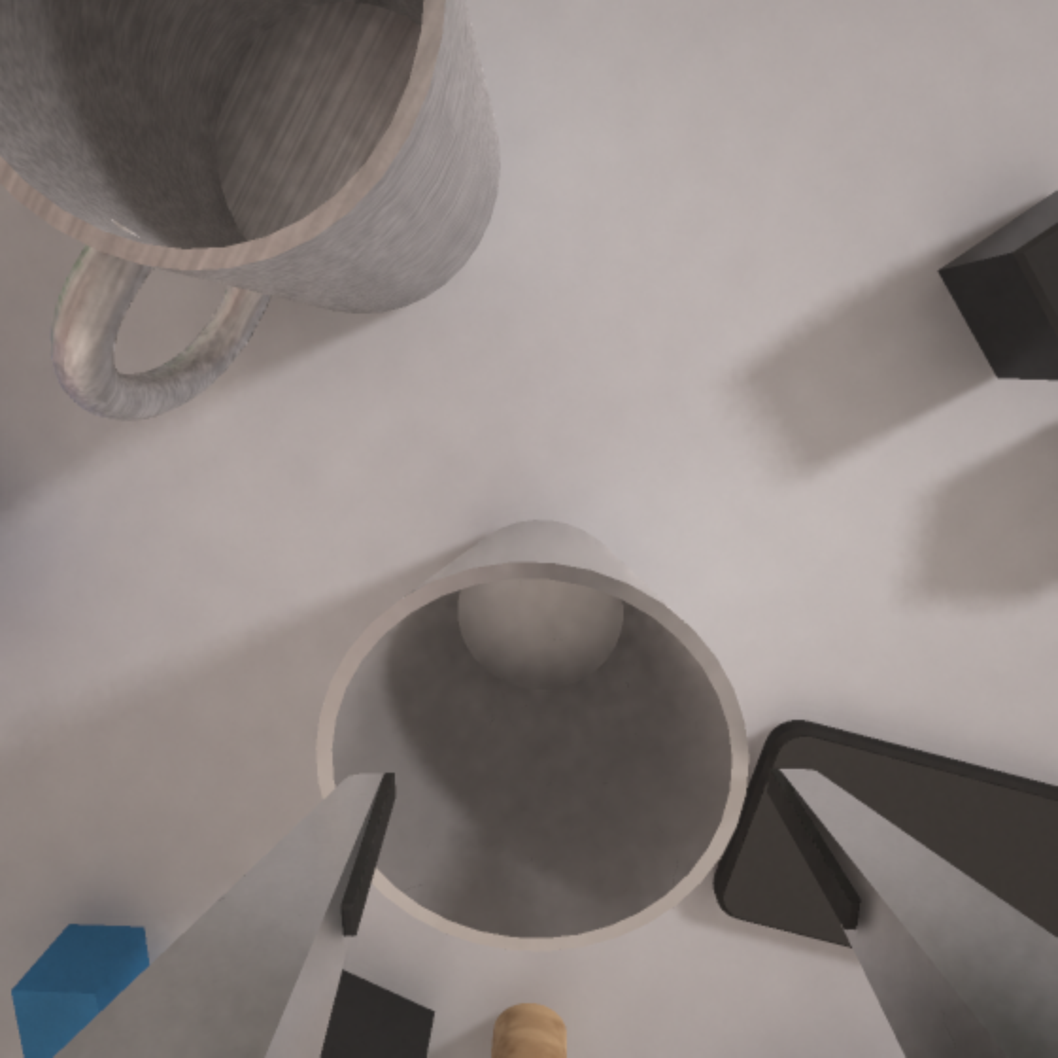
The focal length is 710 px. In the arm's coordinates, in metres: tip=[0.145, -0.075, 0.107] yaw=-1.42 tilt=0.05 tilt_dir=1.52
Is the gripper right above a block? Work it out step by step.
Block: pixel (76, 983)
Going straight down, the gripper lands at: (571, 610)
Offset right in the image: about -0.157 m
Offset up in the image: about -0.120 m
Image right, in the arm's axes = (cos(yaw), sin(yaw)) = (cos(-1.42), sin(-1.42)) = (0.150, -0.989)
Image up, in the arm's axes = (-sin(yaw), cos(yaw)) = (0.989, 0.150)
Move = offset right * image right + offset up * image up = -0.157 * (0.150, -0.989) + (-0.120) * (0.989, 0.150) = (-0.142, 0.137) m
Target = tip + move = (0.145, -0.075) + (-0.142, 0.137) = (0.003, 0.062) m
Distance to move = sqrt((-0.142)^2 + 0.137^2) = 0.197 m
Lined up (within 0.02 m)? 0.197 >= 0.02, so no
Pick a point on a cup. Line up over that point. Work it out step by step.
Cup: pixel (539, 745)
Going straight down, the gripper lands at: (571, 610)
Offset right in the image: about -0.008 m
Offset up in the image: about -0.029 m
Image right, in the arm's axes = (cos(yaw), sin(yaw)) = (cos(-1.42), sin(-1.42)) = (0.150, -0.989)
Image up, in the arm's axes = (-sin(yaw), cos(yaw)) = (0.989, 0.150)
Move = offset right * image right + offset up * image up = -0.008 * (0.150, -0.989) + (-0.029) * (0.989, 0.150) = (-0.030, 0.004) m
Target = tip + move = (0.145, -0.075) + (-0.030, 0.004) = (0.115, -0.071) m
Distance to move = sqrt((-0.030)^2 + 0.004^2) = 0.030 m
Lined up to begin with (within 0.02 m)? 0.030 >= 0.02, so no
